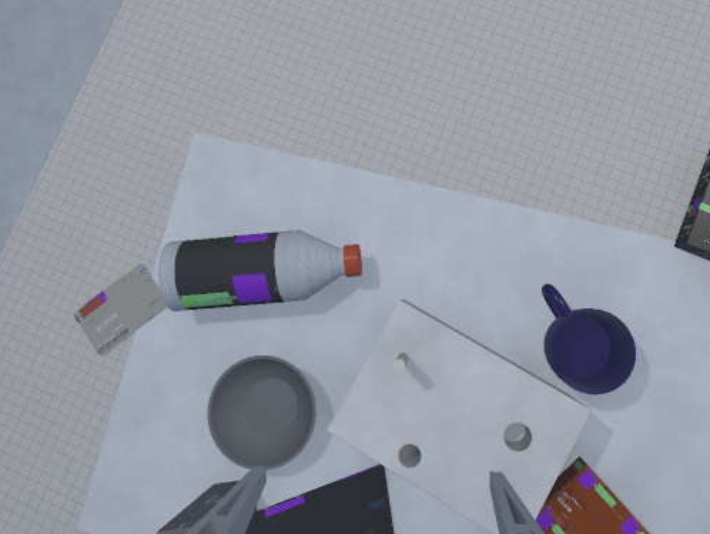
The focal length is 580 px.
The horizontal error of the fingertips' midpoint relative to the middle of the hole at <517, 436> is 10.3 cm.
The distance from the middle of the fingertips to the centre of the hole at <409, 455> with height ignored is 7.8 cm.
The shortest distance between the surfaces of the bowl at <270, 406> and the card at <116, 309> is 9.9 cm.
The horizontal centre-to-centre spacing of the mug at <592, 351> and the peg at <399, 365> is 16.1 cm.
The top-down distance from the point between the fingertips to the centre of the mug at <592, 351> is 15.0 cm.
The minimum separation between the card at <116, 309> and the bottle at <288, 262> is 2.2 cm.
